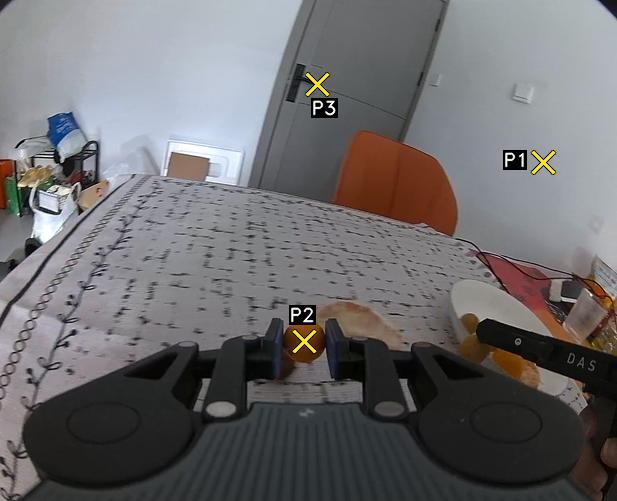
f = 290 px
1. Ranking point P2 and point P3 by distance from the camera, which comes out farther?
I'd go with point P3.
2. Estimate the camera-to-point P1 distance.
About 0.75 m from the camera.
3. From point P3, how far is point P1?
Somewhere around 1.23 m.
